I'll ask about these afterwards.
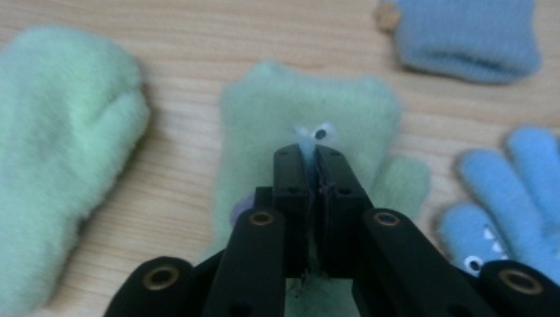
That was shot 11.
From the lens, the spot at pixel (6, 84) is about 0.126 m away.
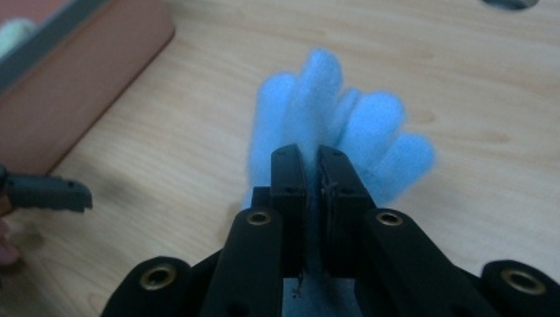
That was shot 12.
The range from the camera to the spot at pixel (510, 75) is 0.241 m.
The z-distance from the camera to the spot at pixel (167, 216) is 0.218 m.
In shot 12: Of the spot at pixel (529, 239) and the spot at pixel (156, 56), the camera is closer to the spot at pixel (529, 239).
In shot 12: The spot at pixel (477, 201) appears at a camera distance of 0.196 m.
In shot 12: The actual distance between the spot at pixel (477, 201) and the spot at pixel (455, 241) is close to 0.033 m.
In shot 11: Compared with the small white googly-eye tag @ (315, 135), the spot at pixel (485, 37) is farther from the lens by 0.037 m.
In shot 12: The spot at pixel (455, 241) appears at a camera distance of 0.186 m.
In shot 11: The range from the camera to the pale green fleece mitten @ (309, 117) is 0.096 m.
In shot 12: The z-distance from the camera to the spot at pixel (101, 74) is 0.257 m.
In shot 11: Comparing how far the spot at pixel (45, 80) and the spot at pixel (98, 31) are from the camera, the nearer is the spot at pixel (45, 80).
